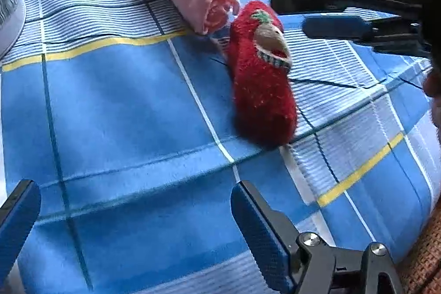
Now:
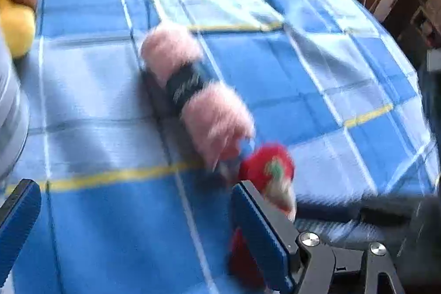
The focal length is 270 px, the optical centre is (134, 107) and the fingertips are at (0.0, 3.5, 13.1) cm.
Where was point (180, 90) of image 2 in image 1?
out of view
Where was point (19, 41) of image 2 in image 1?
out of view
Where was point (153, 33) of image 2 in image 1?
out of view
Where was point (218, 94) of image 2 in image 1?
out of view
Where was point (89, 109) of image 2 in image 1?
out of view
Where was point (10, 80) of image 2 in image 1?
out of view
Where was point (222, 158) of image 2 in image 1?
[210, 22]
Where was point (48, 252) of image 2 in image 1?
[42, 115]
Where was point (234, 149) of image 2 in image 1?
[220, 12]
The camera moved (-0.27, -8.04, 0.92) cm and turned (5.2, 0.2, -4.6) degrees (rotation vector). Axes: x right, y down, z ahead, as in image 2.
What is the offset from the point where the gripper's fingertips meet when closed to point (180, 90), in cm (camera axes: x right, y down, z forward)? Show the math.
Same point in image 1: out of view, so can't triangulate
Estimated depth ~ 20.5 cm
Right of the camera = (x - centre x) * depth / focal length = (180 - 134) * 20.5 / 270 = 3.5 cm
Down from the camera = (y - centre y) * depth / focal length = (90 - 107) * 20.5 / 270 = -1.3 cm
Offset = (right, down, depth) - fingertips = (3.5, -1.3, 20.5) - (0.0, 3.5, 13.1) = (3.5, -4.8, 7.4) cm
Between the fingers? no
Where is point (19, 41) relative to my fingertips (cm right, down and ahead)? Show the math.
Same point in image 1: out of view, so can't triangulate
Estimated depth ~ 21.3 cm
Right of the camera ~ -9.9 cm
Down from the camera ~ -5.7 cm
Offset = (right, down, depth) - fingertips = (-9.9, -5.7, 21.3) - (0.0, 3.5, 13.1) = (-9.9, -9.2, 8.2) cm
Between the fingers? no
